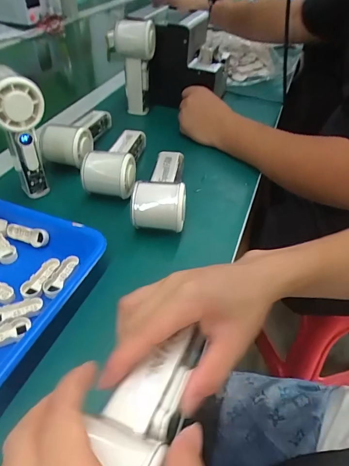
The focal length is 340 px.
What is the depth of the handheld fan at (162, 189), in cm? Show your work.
Endpoints: (163, 151), (163, 230)
Real size ≈ 10.4 cm
Apparent size = 230 - 151 = 79 px
Distance = focal length · real size / apparent size = 340 · 10.4 / 79 = 44.8 cm
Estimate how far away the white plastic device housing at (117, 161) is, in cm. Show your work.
Endpoints: (125, 130), (106, 195)
Real size ≈ 9.7 cm
Apparent size = √((125 - 106)² + (195 - 130)²) = 68 px
Distance = focal length · real size / apparent size = 340 · 9.7 / 68 = 48.5 cm
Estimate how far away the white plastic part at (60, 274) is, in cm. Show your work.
Endpoints: (76, 256), (45, 296)
Real size ≈ 5.2 cm
Apparent size = √((76 - 45)² + (296 - 256)²) = 51 px
Distance = focal length · real size / apparent size = 340 · 5.2 / 51 = 34.7 cm
